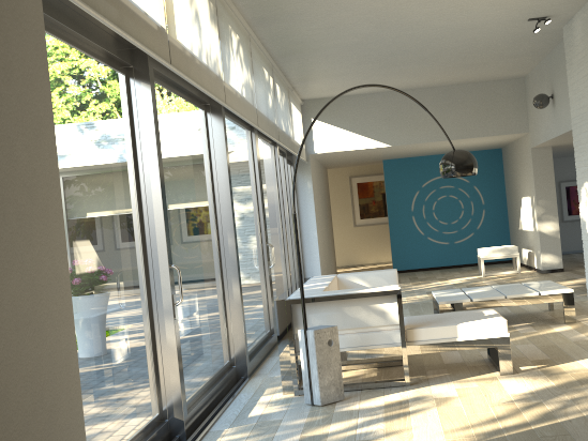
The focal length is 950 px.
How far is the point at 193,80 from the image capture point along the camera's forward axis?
5.97 meters

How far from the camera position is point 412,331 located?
631 cm

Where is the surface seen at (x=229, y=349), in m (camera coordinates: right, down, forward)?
(-0.49, 0.98, 7.24)

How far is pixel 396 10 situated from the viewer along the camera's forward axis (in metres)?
8.93

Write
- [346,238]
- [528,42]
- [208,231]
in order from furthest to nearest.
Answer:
[346,238]
[528,42]
[208,231]

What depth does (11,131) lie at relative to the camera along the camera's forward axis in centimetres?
302

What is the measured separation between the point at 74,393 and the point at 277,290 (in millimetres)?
6694

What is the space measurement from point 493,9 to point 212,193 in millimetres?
3787

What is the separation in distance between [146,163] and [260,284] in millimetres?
3524

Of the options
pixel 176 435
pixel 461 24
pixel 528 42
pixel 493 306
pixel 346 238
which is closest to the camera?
pixel 176 435

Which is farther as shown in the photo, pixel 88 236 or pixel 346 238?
pixel 346 238

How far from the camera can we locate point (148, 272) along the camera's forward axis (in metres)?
5.38

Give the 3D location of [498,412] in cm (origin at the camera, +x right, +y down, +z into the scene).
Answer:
(112, 106, 515)

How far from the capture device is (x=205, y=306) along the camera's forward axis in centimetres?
650

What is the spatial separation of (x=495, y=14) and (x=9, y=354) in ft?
25.2

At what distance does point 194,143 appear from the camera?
6.70 meters

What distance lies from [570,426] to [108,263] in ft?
7.95

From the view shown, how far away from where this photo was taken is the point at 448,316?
678cm

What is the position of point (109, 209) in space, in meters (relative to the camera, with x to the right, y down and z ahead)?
(-0.92, -0.06, 4.80)

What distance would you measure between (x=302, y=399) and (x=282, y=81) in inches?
261

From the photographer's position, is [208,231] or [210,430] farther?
[208,231]

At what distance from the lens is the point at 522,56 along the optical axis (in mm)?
12397

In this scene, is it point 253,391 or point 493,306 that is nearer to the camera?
point 253,391
